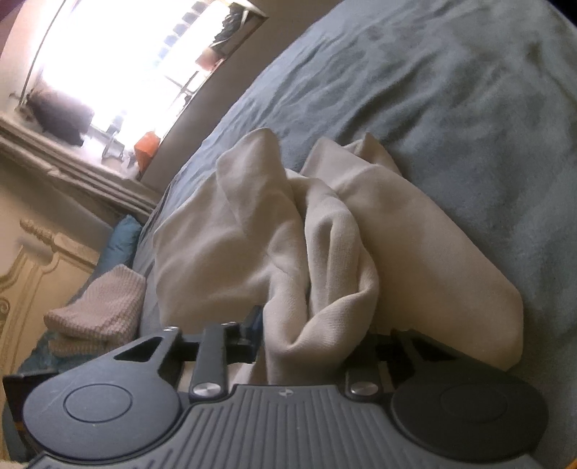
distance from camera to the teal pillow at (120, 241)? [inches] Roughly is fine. Its depth is about 44 inches.
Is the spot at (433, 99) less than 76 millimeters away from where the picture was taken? No
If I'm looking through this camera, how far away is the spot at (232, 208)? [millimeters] Somewhere near 174 millimeters.
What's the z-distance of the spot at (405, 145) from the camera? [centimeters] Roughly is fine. Somewhere near 20 centimeters.
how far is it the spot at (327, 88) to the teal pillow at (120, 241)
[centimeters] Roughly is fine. Looks like 118 centimeters.
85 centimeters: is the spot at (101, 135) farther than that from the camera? Yes
